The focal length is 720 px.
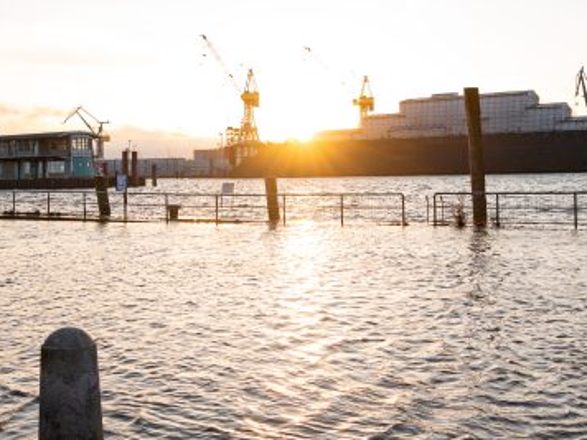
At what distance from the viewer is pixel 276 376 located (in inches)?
323

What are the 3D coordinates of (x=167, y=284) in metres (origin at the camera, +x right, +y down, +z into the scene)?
(-2.61, 1.32, 14.92)

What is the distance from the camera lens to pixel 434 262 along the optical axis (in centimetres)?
1773

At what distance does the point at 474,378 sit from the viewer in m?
8.13

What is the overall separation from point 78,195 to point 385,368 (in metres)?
68.2

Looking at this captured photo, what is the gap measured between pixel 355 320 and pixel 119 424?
507 cm

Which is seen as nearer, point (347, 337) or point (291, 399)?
point (291, 399)

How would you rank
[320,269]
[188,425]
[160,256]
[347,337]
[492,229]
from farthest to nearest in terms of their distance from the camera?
1. [492,229]
2. [160,256]
3. [320,269]
4. [347,337]
5. [188,425]

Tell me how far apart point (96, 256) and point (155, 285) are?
6.03 metres

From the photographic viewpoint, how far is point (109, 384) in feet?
25.9

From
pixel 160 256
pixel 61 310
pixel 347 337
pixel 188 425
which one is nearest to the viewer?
pixel 188 425

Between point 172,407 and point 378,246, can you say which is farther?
point 378,246

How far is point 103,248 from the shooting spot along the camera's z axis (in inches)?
880

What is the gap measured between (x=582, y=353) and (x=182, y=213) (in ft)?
190

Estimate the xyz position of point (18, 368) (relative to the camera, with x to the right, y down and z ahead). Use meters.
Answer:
(-3.23, 1.74, 8.47)

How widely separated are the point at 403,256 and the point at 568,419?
12302 millimetres

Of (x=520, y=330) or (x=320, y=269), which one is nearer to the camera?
(x=520, y=330)

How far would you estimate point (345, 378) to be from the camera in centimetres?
812

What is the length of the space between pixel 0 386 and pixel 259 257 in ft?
39.0

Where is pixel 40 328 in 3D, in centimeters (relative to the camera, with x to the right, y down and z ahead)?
(-371, 159, 1053)

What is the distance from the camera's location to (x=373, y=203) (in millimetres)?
72124

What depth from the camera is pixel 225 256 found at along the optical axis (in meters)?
19.8

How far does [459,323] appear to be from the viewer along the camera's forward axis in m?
10.8
